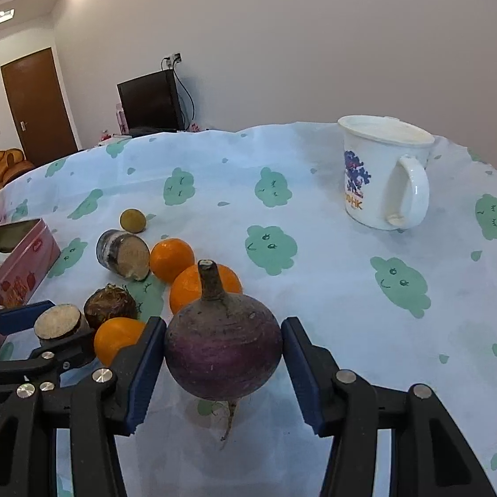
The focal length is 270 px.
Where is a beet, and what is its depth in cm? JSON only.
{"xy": [224, 340], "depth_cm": 9.7}
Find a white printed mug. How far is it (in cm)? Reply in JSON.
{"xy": [387, 188], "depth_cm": 20.5}
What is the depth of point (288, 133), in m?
0.331
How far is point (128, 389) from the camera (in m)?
0.070
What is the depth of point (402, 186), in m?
0.195
